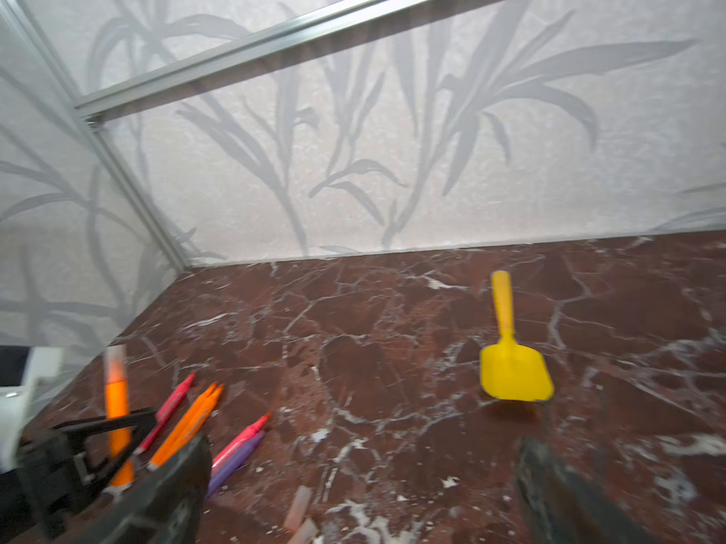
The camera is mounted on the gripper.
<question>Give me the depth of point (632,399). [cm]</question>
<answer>The camera is separated from point (632,399) by 32 cm.</answer>
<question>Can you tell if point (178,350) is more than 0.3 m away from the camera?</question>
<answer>yes</answer>
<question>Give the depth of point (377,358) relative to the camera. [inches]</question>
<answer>Point (377,358) sits 17 in from the camera.</answer>
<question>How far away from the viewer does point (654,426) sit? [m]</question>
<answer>Looking through the camera, point (654,426) is about 0.30 m away.</answer>
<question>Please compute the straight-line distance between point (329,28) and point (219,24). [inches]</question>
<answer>Point (219,24) lies at a distance from point (329,28) of about 8 in.</answer>
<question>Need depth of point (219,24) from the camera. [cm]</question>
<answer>Point (219,24) appears at a camera distance of 51 cm.</answer>
